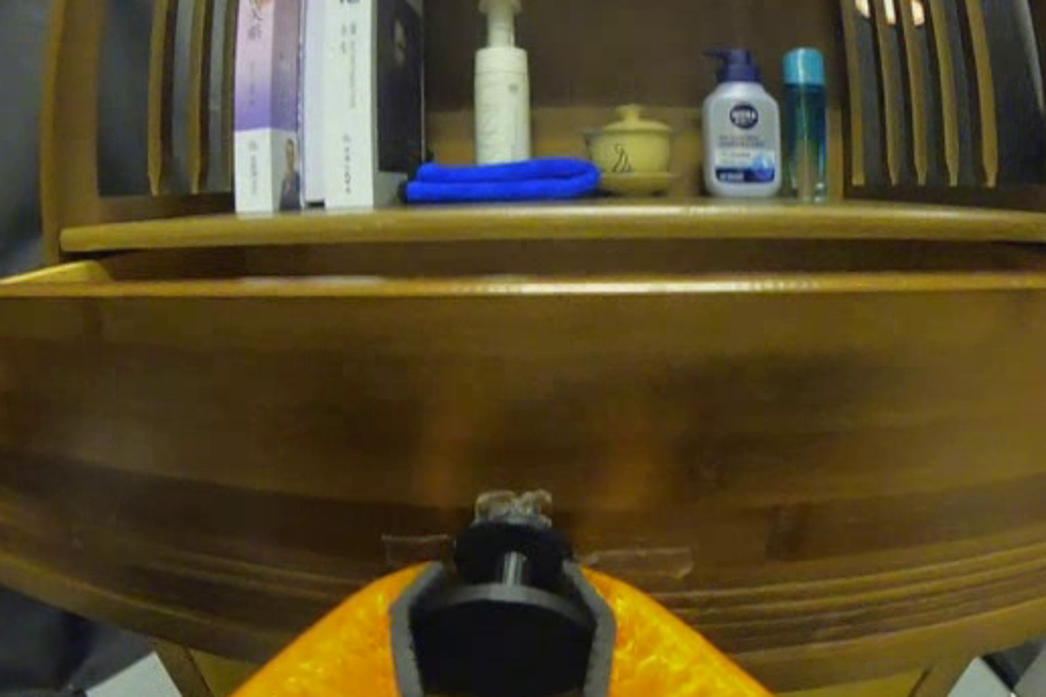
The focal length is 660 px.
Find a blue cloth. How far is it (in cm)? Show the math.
Location: (546, 177)
Edges: (405, 185), (598, 176)
Span in the image = sqrt((598 - 405)^2 + (185 - 176)^2) = 193 px
Physical span: about 13.5 cm
Depth = focal length * physical span / span in the image = 660 * 13.5 / 193 = 46.2 cm
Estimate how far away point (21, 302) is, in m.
0.159
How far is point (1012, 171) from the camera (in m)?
0.307
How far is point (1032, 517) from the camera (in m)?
0.149
